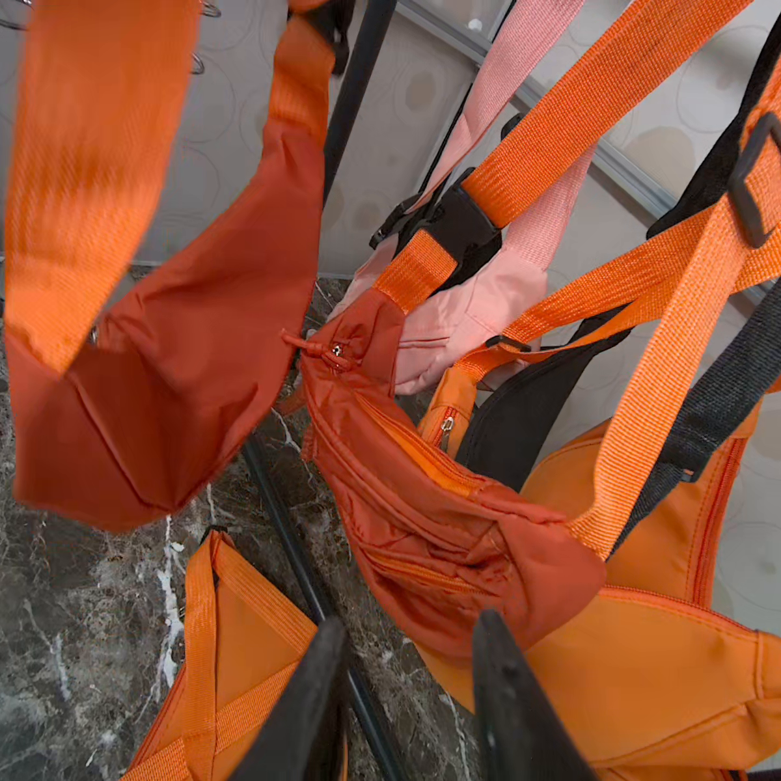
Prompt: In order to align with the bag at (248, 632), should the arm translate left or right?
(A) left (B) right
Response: (A) left

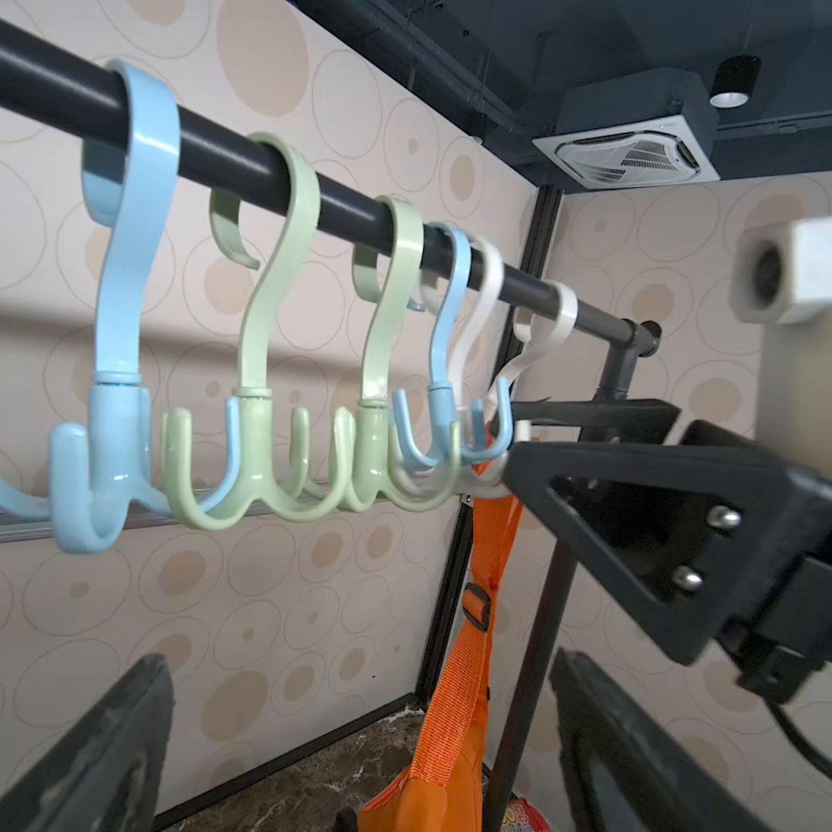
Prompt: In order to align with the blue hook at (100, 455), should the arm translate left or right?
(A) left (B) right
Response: (A) left

